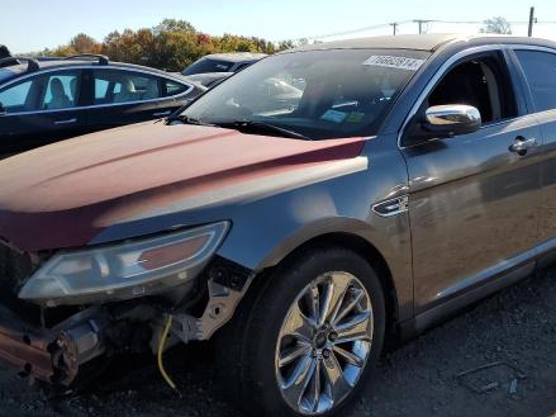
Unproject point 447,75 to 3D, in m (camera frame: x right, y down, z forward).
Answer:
(0.90, -0.71, 3.43)

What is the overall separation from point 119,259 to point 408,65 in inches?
72.2

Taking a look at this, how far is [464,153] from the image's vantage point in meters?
3.23

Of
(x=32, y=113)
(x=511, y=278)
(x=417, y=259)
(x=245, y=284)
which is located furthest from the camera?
(x=32, y=113)

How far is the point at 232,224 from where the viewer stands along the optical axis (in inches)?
95.9

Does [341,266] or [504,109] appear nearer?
[341,266]

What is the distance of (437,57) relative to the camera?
336cm

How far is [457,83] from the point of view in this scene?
3557 millimetres

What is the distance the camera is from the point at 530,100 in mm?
3793

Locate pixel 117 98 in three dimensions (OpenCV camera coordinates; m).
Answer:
(-1.77, -1.22, 7.29)

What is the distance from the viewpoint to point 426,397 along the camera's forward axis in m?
3.10

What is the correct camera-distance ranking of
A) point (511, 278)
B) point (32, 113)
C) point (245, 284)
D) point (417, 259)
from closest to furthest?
point (245, 284)
point (417, 259)
point (511, 278)
point (32, 113)

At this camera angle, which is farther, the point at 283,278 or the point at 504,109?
the point at 504,109

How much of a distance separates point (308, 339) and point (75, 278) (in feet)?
3.15

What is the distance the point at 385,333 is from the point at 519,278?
1.07 m

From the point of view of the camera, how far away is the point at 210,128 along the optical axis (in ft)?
11.4

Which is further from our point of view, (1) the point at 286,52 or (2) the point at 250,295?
(1) the point at 286,52

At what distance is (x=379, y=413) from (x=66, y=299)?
1.50 metres

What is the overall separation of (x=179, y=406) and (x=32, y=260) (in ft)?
3.33

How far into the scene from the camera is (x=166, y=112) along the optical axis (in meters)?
7.64

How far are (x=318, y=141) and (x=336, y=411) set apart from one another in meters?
1.20

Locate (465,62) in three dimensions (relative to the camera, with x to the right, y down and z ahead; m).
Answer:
(1.03, -0.80, 3.55)

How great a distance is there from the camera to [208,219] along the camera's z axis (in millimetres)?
2419
